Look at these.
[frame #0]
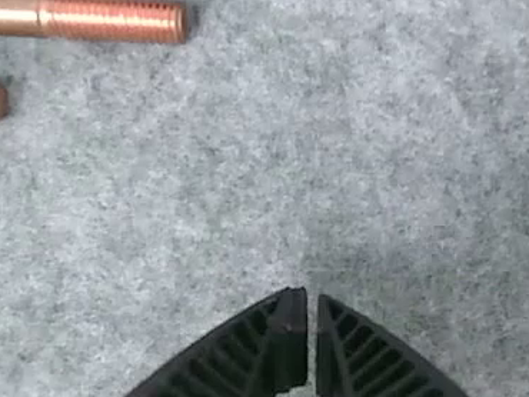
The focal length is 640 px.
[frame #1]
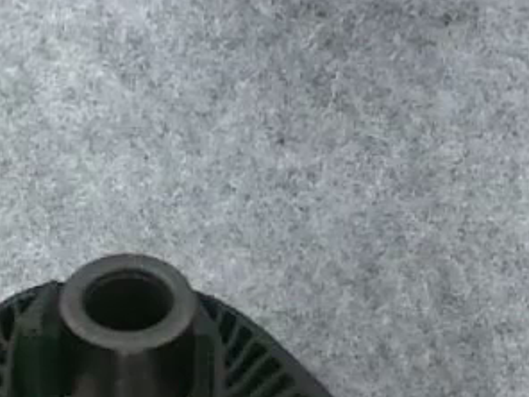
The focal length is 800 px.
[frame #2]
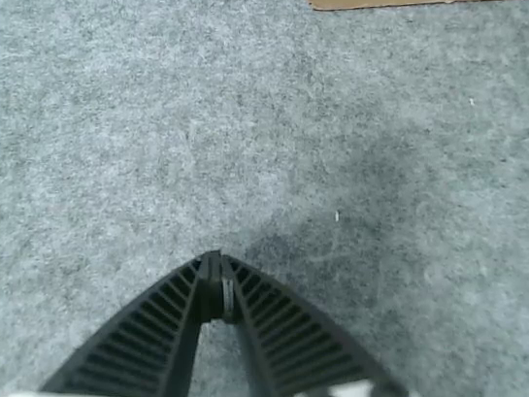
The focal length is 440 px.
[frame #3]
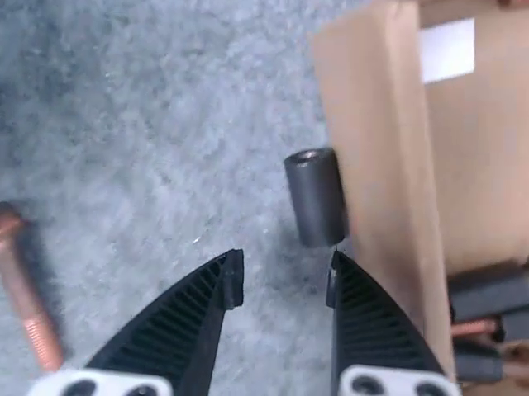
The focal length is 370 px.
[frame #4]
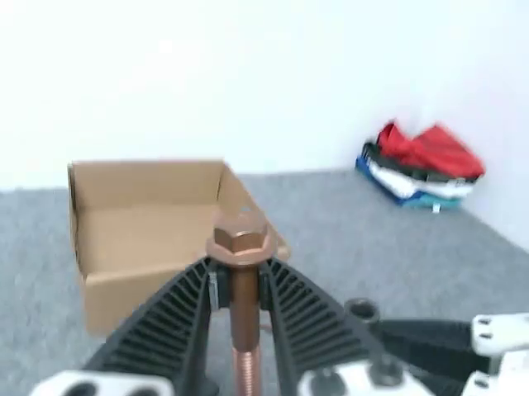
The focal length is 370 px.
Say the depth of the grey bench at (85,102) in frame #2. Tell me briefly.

Estimated at 19.4 cm.

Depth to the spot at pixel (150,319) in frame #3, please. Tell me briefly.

Looks like 9.3 cm.

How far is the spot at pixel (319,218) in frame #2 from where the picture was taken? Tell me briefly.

Looks like 17.4 cm.

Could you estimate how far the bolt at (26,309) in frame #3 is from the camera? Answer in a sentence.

The bolt at (26,309) in frame #3 sits about 14.6 cm away.

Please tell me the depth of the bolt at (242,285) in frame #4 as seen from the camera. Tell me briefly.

12.2 cm.

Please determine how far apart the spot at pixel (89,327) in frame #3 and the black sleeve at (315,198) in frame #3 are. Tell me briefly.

Close to 11.1 cm.

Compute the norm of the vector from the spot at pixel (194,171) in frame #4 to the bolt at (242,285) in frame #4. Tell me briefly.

38.5 cm

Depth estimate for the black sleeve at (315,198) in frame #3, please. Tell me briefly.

Somewhere near 13.5 cm.

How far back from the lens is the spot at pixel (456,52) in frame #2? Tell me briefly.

Maybe 20.4 cm.

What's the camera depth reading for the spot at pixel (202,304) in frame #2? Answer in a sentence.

It's 11.6 cm away.

